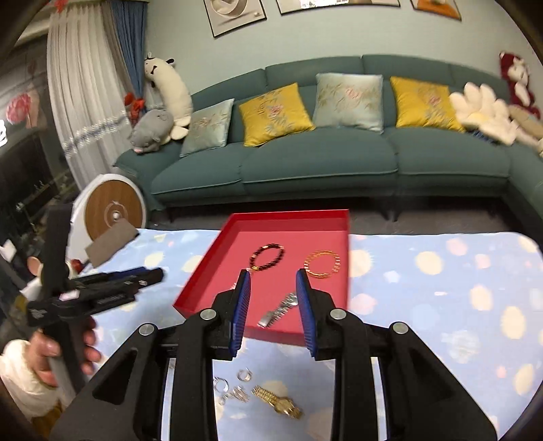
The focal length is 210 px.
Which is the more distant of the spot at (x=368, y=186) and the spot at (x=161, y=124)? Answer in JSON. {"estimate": "spot at (x=161, y=124)"}
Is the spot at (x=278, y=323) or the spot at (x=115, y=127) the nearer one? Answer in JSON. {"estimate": "spot at (x=278, y=323)"}
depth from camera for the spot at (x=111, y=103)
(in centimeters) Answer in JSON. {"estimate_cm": 112.1}
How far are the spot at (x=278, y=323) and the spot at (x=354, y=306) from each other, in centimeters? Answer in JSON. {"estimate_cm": 10.7}
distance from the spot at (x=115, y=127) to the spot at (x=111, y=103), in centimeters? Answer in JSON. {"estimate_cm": 22.1}
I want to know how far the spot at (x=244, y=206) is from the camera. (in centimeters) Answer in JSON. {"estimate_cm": 140.1}
